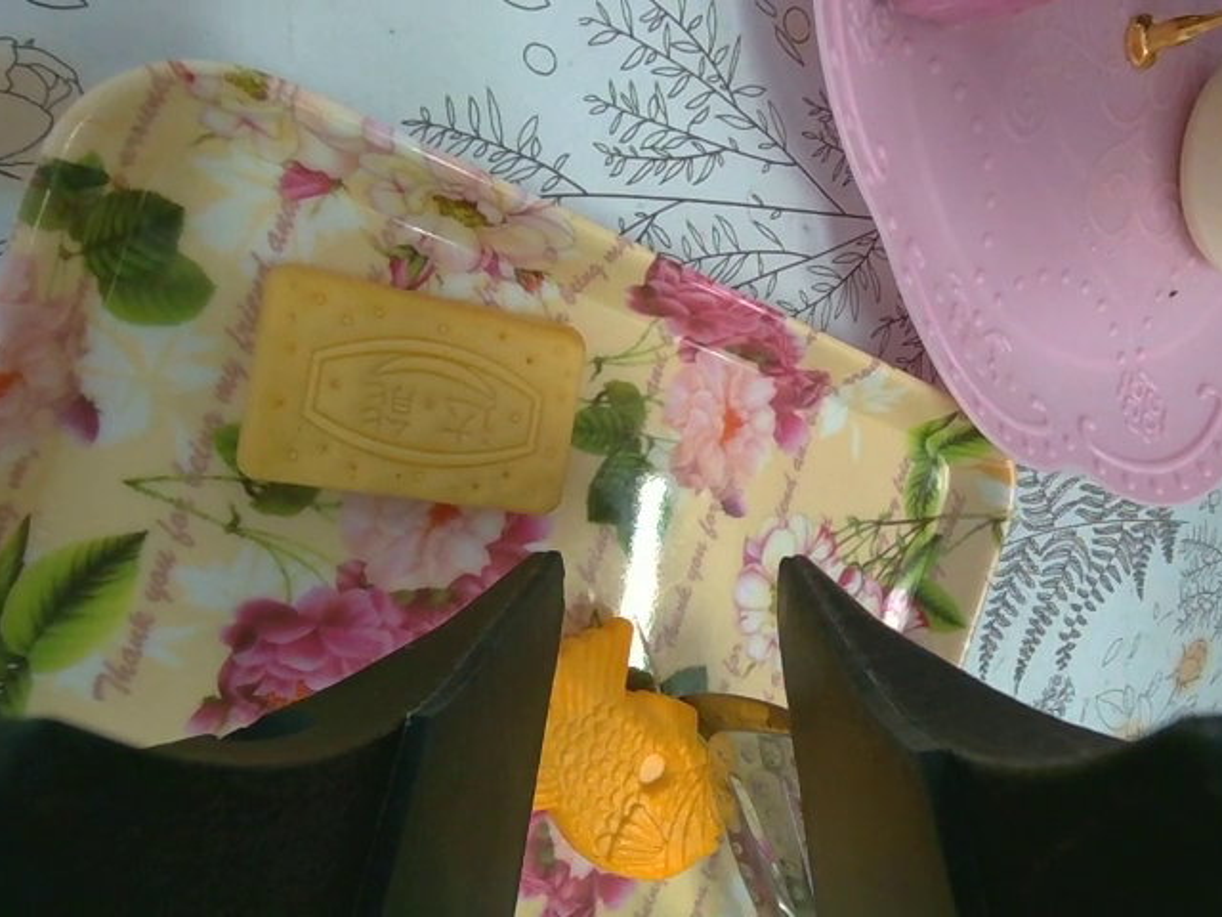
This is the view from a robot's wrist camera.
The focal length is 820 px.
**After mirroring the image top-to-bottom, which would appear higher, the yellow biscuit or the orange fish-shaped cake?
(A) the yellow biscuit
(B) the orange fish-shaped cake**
(B) the orange fish-shaped cake

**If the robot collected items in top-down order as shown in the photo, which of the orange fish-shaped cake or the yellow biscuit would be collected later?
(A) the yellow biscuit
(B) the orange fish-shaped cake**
(B) the orange fish-shaped cake

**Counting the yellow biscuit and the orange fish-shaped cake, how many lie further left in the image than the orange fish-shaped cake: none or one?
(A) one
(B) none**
(A) one

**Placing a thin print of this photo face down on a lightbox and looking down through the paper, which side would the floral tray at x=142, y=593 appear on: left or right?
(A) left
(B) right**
(B) right

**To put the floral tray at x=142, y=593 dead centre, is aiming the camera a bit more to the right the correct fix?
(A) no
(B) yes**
(A) no

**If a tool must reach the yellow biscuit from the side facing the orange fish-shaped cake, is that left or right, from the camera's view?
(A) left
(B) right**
(B) right

